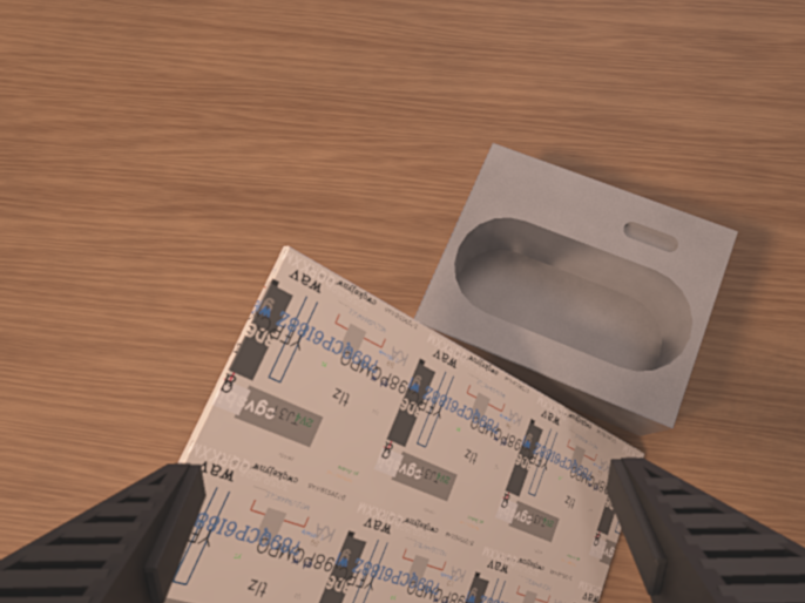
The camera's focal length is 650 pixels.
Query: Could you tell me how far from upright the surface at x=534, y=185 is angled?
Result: 90 degrees
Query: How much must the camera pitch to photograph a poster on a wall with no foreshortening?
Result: 74 degrees
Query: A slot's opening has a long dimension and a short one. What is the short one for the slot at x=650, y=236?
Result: 8 mm
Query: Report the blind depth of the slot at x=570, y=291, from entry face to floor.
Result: 45 mm
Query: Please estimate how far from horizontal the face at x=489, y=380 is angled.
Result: 42 degrees
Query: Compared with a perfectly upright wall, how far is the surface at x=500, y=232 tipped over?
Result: 0 degrees
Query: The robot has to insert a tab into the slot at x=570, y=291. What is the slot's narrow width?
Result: 49 mm
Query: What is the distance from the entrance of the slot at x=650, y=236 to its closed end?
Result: 5 mm
